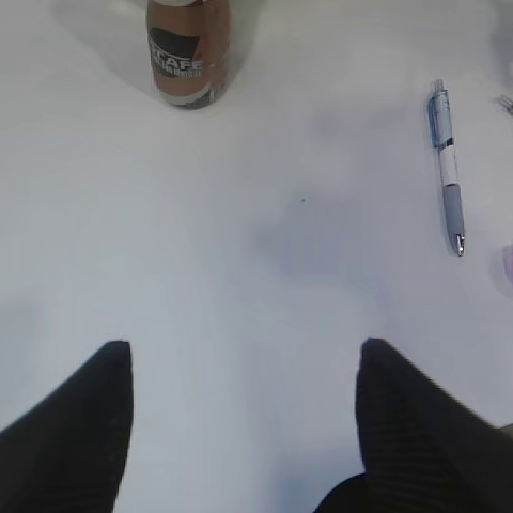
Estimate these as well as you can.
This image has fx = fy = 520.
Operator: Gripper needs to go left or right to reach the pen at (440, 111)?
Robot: right
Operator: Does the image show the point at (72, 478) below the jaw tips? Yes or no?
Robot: yes
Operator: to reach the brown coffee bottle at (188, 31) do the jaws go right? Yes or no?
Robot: no
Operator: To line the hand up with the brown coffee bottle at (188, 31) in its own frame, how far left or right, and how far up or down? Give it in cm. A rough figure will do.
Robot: left: 3 centimeters; up: 8 centimeters
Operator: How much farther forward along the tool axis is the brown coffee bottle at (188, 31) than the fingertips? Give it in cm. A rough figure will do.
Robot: 25 centimeters
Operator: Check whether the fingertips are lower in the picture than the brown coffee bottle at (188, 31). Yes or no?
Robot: yes
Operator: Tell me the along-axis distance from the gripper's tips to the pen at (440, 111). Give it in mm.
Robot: 330 millimeters
